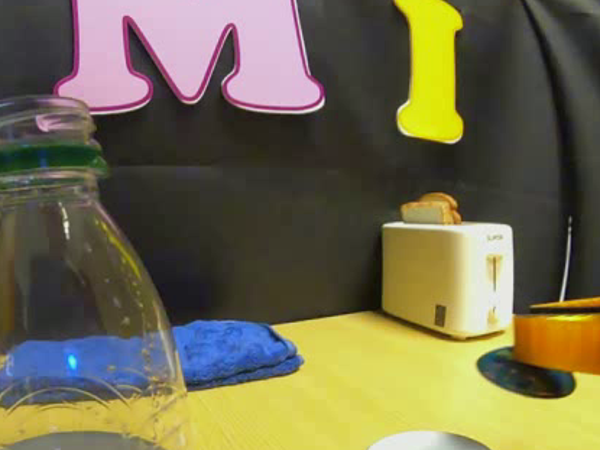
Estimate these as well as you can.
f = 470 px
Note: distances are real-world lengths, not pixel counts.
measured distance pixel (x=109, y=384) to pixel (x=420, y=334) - 0.643 metres
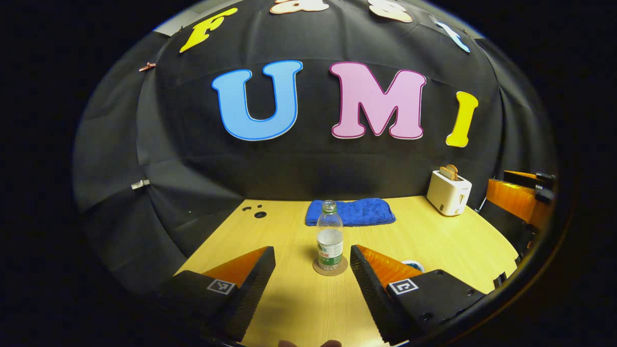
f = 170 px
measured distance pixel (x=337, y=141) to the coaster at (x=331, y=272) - 0.463 metres
